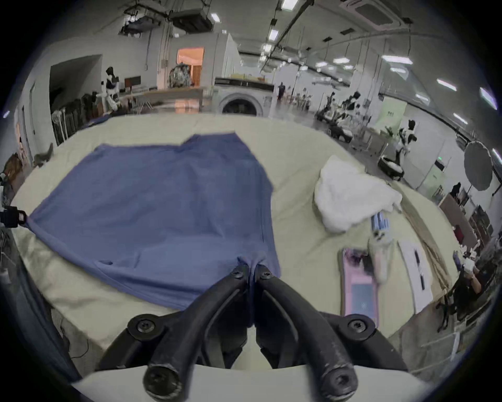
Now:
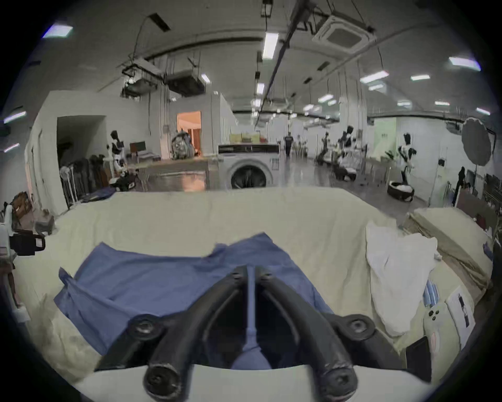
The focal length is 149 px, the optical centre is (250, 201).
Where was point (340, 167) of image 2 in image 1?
[337, 126]
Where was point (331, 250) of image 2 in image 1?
[289, 158]
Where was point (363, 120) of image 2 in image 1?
[374, 93]
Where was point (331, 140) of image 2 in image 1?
[336, 100]
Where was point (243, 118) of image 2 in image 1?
[249, 60]
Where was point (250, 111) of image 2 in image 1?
[258, 55]
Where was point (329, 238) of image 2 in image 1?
[291, 152]
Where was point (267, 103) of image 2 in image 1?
[278, 50]
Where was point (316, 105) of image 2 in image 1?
[330, 64]
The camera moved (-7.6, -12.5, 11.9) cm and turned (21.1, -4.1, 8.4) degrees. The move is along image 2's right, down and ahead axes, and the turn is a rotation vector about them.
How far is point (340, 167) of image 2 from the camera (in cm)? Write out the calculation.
Match in image 1: (337, 126)
Lens distortion: too large to triangulate
Depth ≈ 357.4 cm
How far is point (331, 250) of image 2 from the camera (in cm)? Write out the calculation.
Match in image 1: (289, 158)
Lens distortion: too large to triangulate
Depth ≈ 37.2 cm
